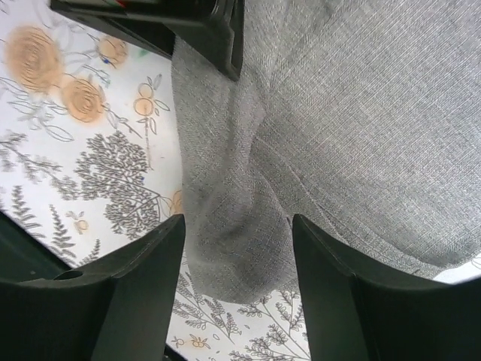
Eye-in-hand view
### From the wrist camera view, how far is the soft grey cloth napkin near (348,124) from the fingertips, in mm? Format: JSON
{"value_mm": 89}

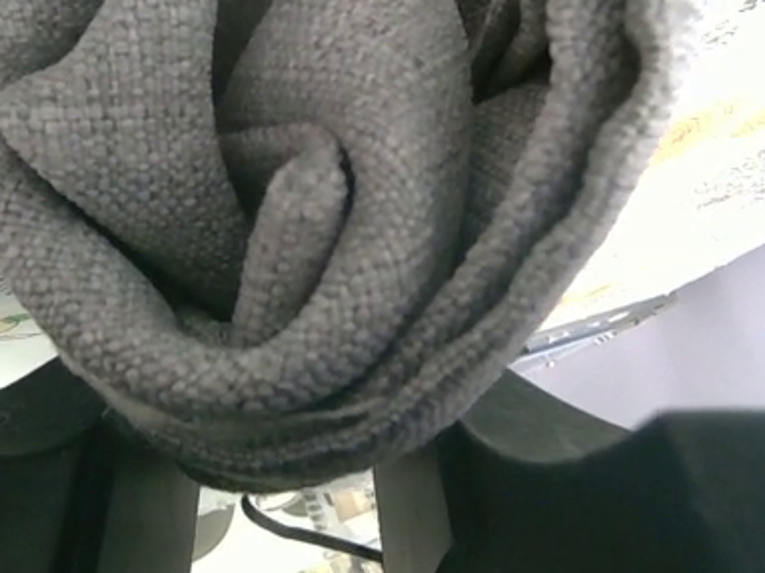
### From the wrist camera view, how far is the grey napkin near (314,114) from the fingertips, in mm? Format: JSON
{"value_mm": 81}

